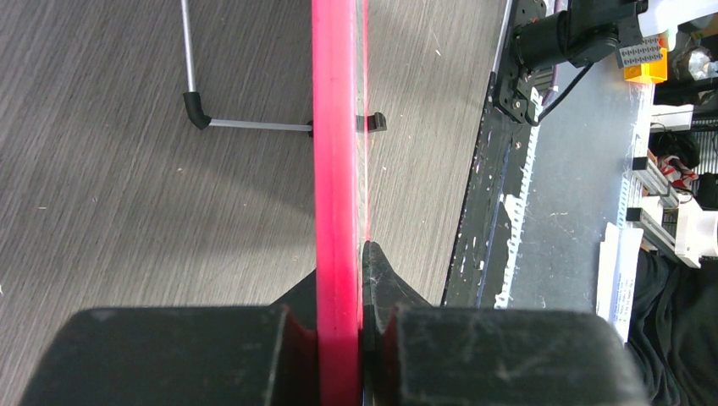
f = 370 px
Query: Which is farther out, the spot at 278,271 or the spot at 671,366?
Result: The spot at 671,366, I'd say.
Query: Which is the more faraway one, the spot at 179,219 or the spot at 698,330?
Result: The spot at 698,330 sits farther back.
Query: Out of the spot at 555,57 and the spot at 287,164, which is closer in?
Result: The spot at 287,164 is in front.
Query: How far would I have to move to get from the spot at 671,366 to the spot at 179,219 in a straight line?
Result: approx 1.239 metres
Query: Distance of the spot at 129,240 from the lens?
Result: Its depth is about 0.238 metres.
